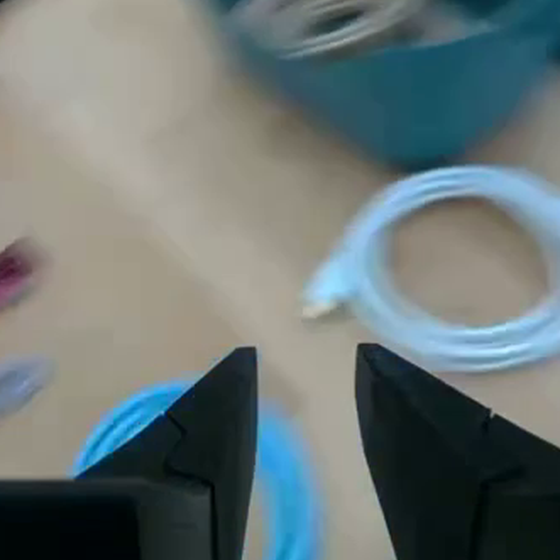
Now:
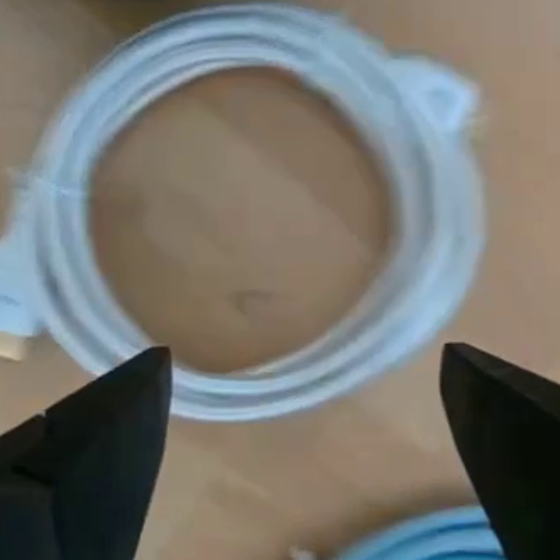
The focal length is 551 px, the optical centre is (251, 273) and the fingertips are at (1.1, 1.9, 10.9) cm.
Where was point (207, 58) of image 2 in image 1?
[441, 190]
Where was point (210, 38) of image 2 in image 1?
[444, 179]
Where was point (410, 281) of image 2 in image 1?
out of view
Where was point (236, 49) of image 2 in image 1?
[457, 184]
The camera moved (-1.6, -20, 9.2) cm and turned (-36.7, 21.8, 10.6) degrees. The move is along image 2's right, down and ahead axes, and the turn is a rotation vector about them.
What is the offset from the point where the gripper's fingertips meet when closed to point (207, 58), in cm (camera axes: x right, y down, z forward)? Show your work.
In image 1: (441, 190)
Lens distortion: small
Corrected for the turn = (441, 190) rotated by (36.7, -21.8, -10.6) degrees = (182, -293)
Shift in y = -293 - 58 = -351 px
Pixels from centre = -293 - 273 = -566 px
Depth = (focal length · move down - pixels from centre · move ahead) / shift = (551 · (-20) - (-566) · 9.2) / (-351) = (-11020 - (-5207.2)) / (-351) = -5812.8 / (-351) = 16.6 cm
Right of the camera = (x - centre x) · depth / focal length = (207 - 251) · 16.6 / 551 = -1.3 cm
Down from the camera = (y - centre y) · depth / focal length = (58 - 273) · 16.6 / 551 = -6.5 cm
From the fingertips = (right, down, depth) - fingertips = (-1.3, -6.5, 16.6) - (1.1, 1.9, 10.9) = (-2.4, -8.4, 5.7) cm
Between the fingers? no
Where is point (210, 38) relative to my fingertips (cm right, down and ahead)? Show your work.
In image 1: (444, 179)
Lens distortion: small
Corrected for the turn = (444, 179) rotated by (36.7, -21.8, -10.6) degrees = (184, -314)
Shift in y = -314 - 38 = -352 px
Pixels from centre = -314 - 273 = -587 px
Depth = (focal length · move down - pixels from centre · move ahead) / shift = (551 · (-20) - (-587) · 9.2) / (-352) = (-11020 - (-5400.4)) / (-352) = -5619.6 / (-352) = 16.0 cm
Right of the camera = (x - centre x) · depth / focal length = (210 - 251) · 16.0 / 551 = -1.2 cm
Down from the camera = (y - centre y) · depth / focal length = (38 - 273) · 16.0 / 551 = -6.8 cm
From the fingertips = (right, down, depth) - fingertips = (-1.2, -6.8, 16.0) - (1.1, 1.9, 10.9) = (-2.3, -8.7, 5.1) cm
Between the fingers? no
